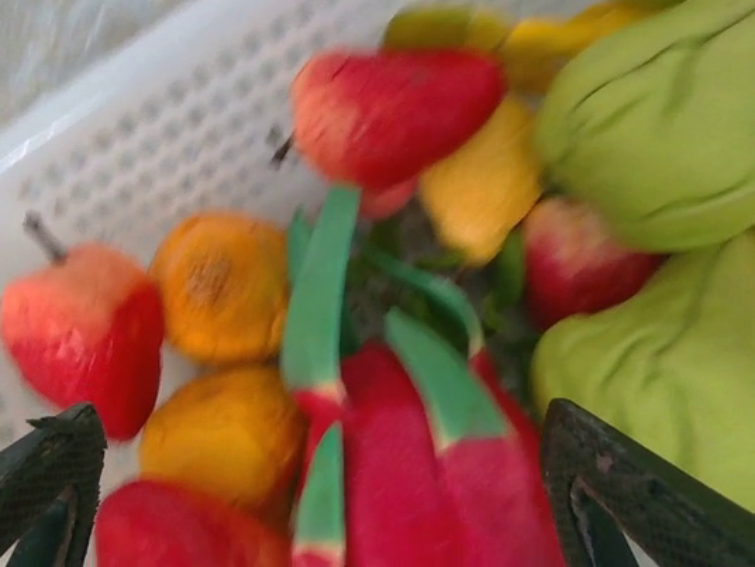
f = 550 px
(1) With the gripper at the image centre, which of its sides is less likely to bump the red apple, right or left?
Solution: right
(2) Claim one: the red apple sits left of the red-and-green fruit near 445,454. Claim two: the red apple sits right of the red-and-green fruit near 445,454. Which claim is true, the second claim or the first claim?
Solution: the first claim
